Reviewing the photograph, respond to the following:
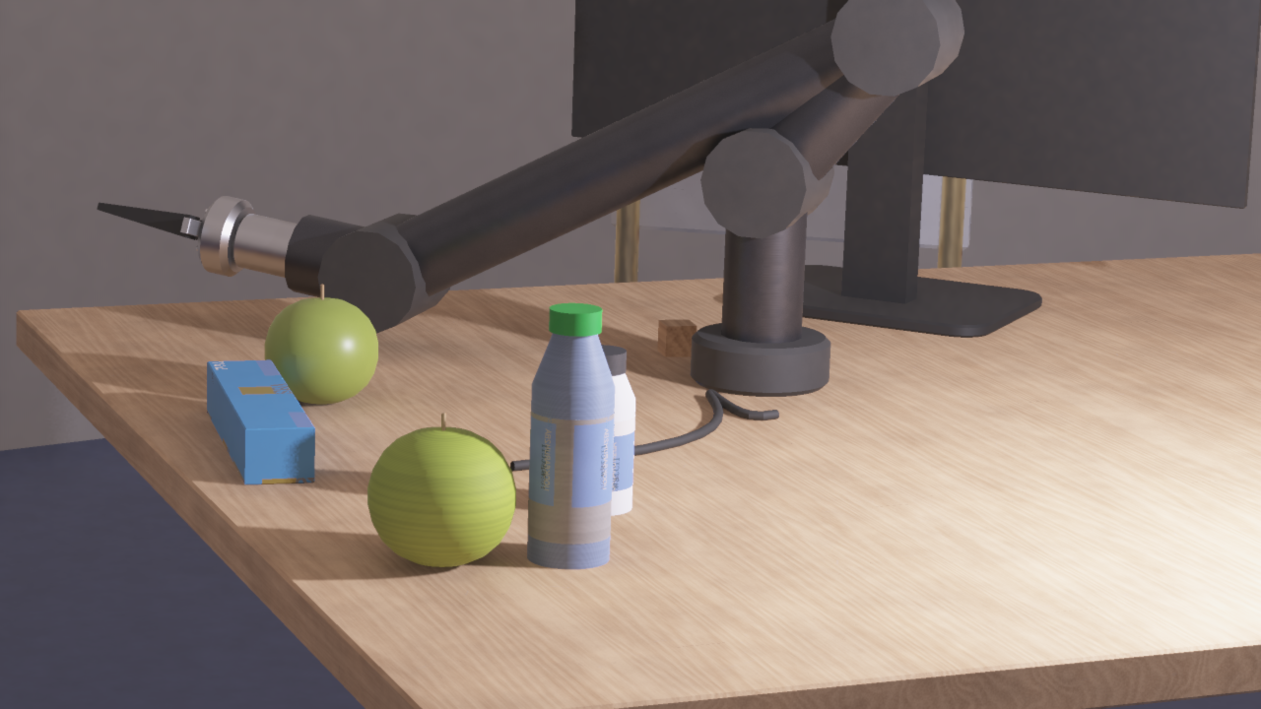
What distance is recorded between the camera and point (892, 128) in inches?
99.49

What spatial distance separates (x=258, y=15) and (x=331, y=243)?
3098 mm

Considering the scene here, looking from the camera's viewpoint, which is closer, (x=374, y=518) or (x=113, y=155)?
(x=374, y=518)

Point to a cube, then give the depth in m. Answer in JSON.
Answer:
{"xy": [675, 337], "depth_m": 2.374}

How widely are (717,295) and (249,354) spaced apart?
1.450 ft

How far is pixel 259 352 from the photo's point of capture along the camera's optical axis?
2.346 m

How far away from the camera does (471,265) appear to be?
7.632 feet

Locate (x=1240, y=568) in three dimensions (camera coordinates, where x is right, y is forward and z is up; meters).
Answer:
(0.357, 1.872, -0.125)

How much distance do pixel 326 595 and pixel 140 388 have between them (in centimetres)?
50.5

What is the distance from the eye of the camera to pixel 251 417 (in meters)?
2.002

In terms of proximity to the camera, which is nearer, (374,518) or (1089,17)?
(374,518)

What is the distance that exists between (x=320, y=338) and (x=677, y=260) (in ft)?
12.617

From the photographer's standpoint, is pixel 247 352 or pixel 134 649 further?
pixel 134 649

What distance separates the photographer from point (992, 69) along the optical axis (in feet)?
8.233

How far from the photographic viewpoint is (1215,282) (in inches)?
107.73

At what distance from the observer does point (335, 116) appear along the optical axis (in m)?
5.508

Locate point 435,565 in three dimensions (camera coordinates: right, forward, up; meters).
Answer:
(-0.110, 1.809, -0.119)

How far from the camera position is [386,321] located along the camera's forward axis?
2.331 metres

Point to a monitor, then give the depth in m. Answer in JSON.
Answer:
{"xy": [977, 119], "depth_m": 2.522}
